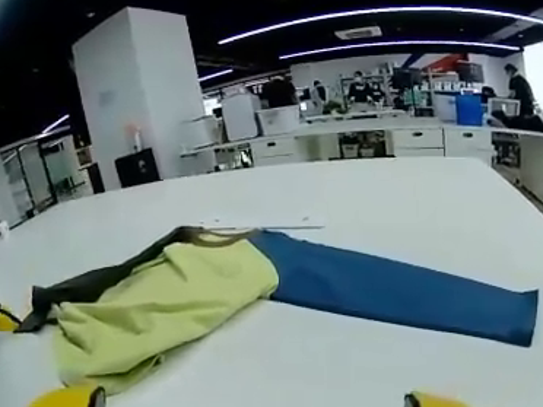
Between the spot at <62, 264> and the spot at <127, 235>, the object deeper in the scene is the spot at <127, 235>.
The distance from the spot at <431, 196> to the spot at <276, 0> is 411.8 cm.
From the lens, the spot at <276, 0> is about 360.9 cm away.
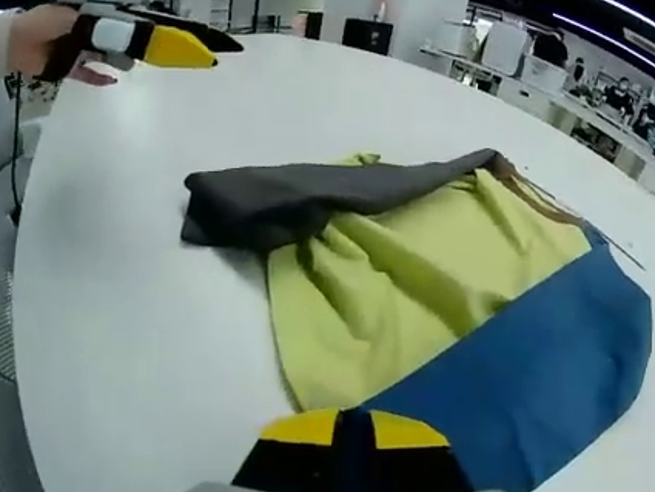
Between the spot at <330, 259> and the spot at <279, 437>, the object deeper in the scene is the spot at <330, 259>.
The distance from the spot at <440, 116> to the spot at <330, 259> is 46.9 cm.
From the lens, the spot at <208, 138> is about 35.3 cm away.
